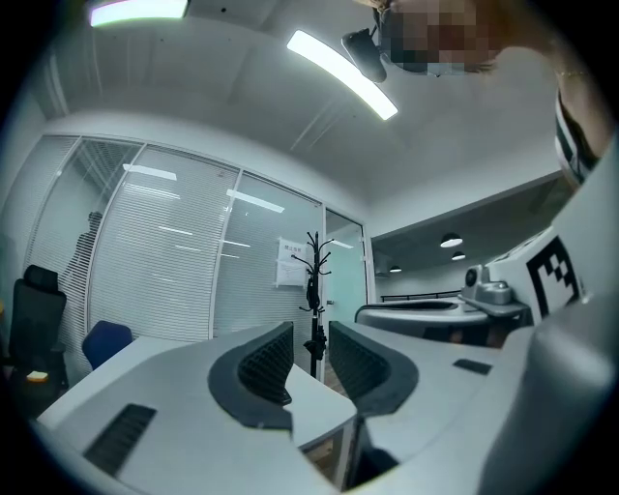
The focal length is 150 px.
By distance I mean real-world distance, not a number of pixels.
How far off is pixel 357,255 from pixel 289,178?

4.8ft

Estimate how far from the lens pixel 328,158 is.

7.5ft

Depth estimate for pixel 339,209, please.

6.9ft

